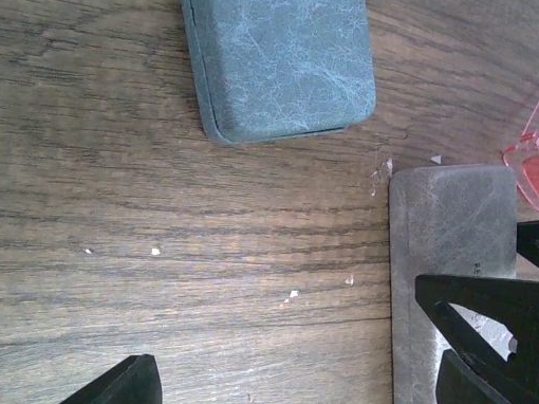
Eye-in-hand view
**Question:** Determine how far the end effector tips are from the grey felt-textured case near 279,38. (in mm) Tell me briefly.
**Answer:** approx 114 millimetres

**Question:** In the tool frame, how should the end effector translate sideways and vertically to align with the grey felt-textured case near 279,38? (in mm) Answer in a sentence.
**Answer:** It's 7 millimetres to the left and 70 millimetres up in the gripper's frame.

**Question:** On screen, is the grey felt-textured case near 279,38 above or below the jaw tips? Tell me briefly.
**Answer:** The grey felt-textured case near 279,38 appears above the jaw tips in the picture.

